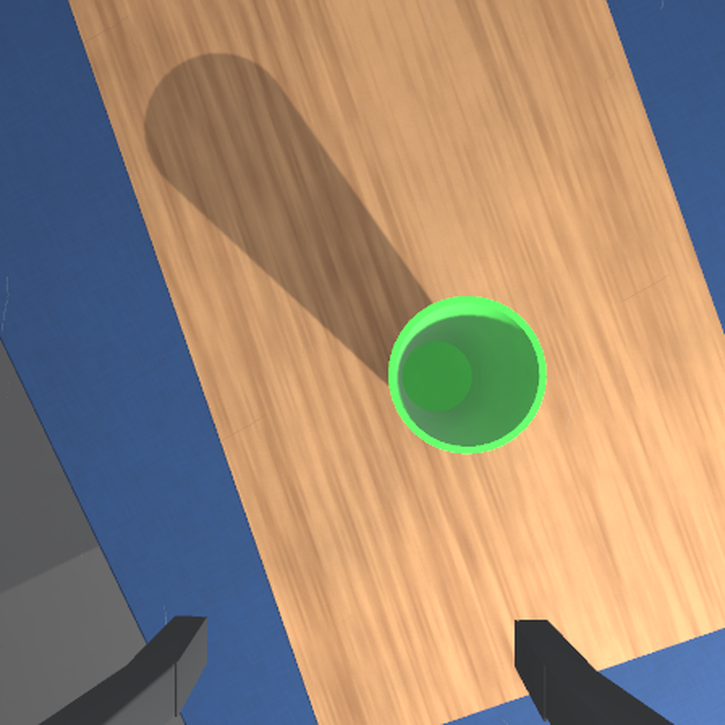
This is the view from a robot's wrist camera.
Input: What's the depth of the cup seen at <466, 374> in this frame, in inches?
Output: 14.4 in
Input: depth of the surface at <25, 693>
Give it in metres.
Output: 1.202 m
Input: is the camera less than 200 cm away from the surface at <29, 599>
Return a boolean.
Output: true
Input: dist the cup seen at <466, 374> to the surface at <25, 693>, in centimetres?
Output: 127.8 cm
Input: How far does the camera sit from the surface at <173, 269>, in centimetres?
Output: 37.0 cm
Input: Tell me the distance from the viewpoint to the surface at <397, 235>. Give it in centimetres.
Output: 37.1 cm
